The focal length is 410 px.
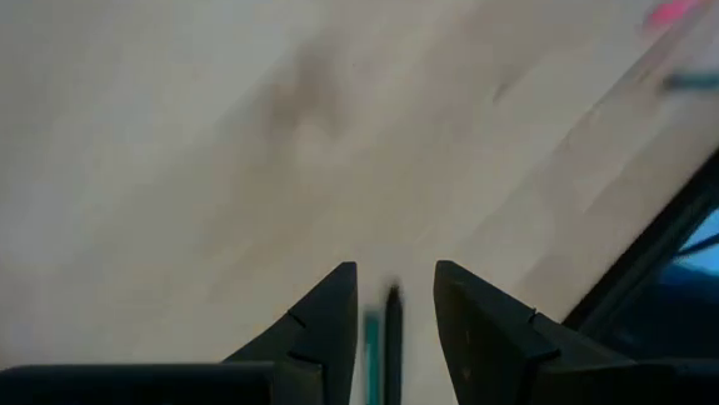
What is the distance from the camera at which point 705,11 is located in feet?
0.879

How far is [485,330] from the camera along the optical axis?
7.0 centimetres

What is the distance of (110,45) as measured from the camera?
181mm

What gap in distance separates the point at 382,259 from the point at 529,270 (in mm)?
100

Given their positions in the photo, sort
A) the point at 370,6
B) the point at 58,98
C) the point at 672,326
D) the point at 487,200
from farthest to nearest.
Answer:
the point at 672,326 > the point at 487,200 > the point at 370,6 > the point at 58,98

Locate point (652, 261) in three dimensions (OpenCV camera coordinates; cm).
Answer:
(20.2, 4.1, 27.8)

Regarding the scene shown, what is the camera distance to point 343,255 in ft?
0.724

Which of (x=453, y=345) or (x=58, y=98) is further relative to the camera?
(x=58, y=98)

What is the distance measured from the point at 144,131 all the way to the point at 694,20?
33.9 cm

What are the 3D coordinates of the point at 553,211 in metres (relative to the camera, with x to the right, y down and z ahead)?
(0.122, 0.006, 0.255)

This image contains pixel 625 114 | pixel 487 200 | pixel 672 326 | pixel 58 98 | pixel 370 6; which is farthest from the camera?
pixel 672 326

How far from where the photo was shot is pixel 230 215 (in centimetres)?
20.2

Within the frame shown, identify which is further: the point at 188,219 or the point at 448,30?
the point at 448,30

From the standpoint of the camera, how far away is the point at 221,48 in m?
0.193

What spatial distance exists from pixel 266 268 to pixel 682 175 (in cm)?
28.6

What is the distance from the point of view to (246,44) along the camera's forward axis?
7.73 inches

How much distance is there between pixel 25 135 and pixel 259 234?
0.362 ft

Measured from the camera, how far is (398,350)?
0.774ft

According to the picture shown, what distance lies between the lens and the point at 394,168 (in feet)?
0.733

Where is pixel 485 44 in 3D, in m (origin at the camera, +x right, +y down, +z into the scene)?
(0.071, -0.089, 0.230)

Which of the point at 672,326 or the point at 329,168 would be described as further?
the point at 672,326

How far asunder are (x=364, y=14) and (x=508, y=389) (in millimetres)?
195

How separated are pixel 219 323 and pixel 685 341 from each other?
0.329 meters
